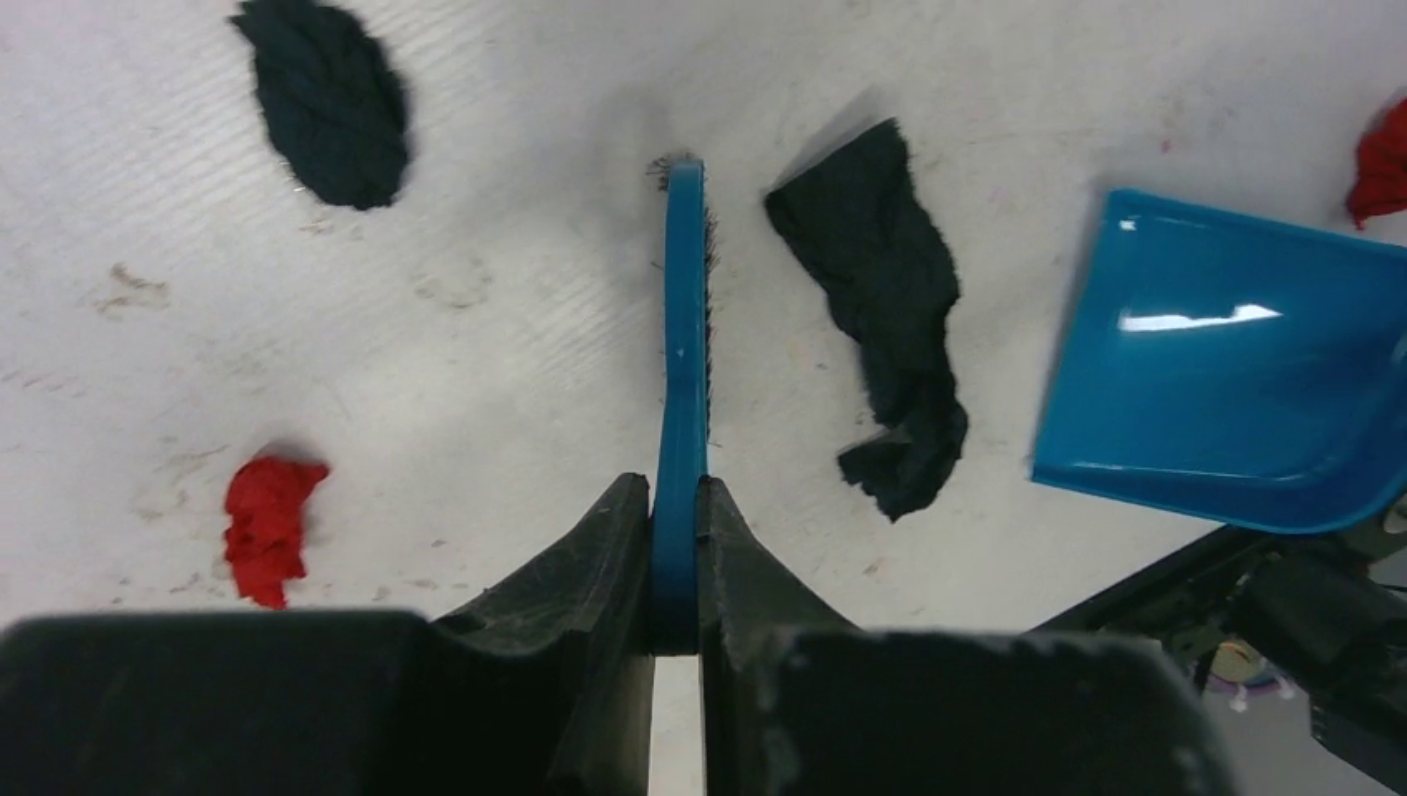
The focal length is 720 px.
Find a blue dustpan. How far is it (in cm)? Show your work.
Location: (1228, 405)
Edges: (1210, 517), (1273, 222)
Size in the image = √((1273 - 1210)² + (517 - 222)²) = 302 px
Real size ≈ 12.5 cm
Depth = focal length · real size / size in the image = 720 · 12.5 / 302 = 29.8 cm
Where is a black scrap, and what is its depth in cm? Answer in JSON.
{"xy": [851, 223], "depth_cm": 23.2}
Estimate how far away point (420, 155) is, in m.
0.210
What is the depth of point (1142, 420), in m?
0.309
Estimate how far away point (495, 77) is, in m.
0.206
